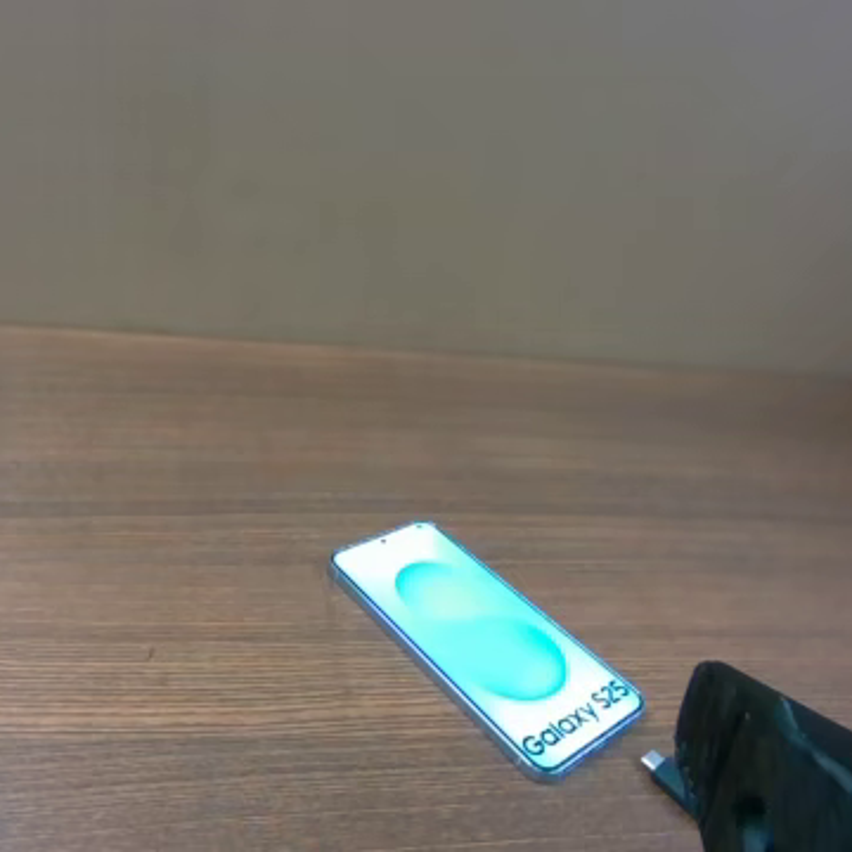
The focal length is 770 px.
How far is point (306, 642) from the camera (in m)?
0.34
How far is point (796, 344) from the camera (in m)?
0.70
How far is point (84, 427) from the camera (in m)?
0.48
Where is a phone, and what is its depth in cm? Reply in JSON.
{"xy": [543, 694], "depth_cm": 32.5}
